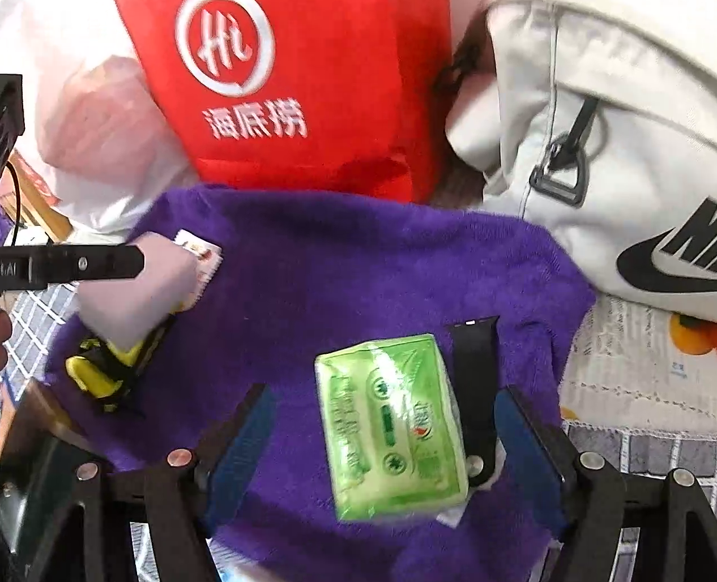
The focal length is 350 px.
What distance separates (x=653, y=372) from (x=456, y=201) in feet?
0.640

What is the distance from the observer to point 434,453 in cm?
12.6

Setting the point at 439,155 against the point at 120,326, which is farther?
the point at 439,155

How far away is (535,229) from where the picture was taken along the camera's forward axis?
0.178m

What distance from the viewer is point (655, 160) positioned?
11.7 cm

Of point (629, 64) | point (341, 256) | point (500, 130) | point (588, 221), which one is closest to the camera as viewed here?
point (629, 64)

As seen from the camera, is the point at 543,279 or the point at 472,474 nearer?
the point at 472,474

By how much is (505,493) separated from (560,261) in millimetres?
124

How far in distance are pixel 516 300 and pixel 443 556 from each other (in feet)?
0.438

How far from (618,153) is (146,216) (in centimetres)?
36.0

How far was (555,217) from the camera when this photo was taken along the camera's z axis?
17.2 cm

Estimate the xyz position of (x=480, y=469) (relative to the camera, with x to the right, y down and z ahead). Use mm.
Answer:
(54, 81, 136)

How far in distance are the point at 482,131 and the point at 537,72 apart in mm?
55

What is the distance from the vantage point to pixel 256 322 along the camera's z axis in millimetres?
224

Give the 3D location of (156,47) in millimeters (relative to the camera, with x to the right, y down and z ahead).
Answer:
(-160, -186, 186)

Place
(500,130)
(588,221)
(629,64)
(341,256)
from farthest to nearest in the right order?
(341,256) > (500,130) > (588,221) > (629,64)

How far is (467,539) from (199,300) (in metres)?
0.229

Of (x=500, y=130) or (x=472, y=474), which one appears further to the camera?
(x=500, y=130)

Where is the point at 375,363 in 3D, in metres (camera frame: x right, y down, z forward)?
(0.007, 0.030, 0.145)

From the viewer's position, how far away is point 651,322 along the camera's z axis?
0.568 ft

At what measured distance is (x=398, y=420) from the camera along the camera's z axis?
0.439 feet

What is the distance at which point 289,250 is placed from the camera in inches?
9.99

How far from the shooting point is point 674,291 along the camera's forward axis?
0.485 feet
